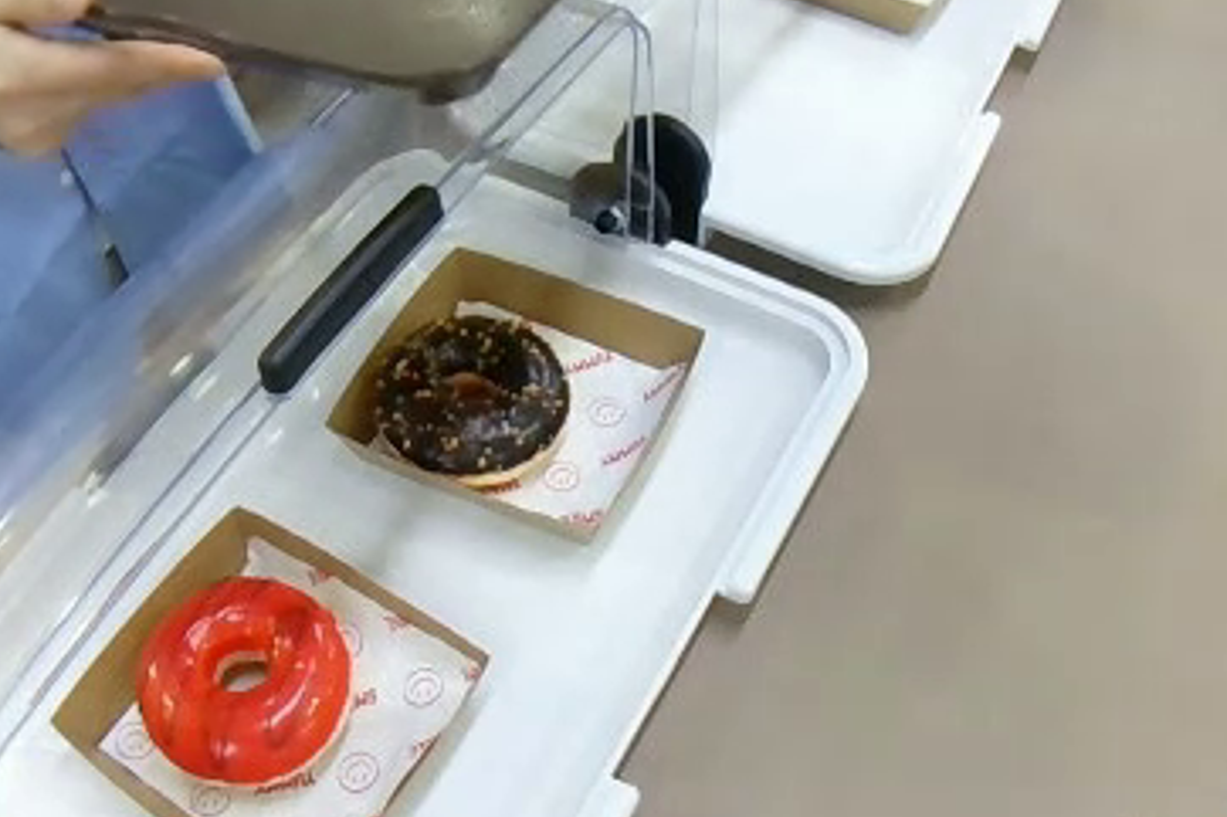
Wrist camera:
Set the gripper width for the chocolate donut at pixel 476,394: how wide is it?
3.5 inches
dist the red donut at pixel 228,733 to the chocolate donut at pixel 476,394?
7.8 inches
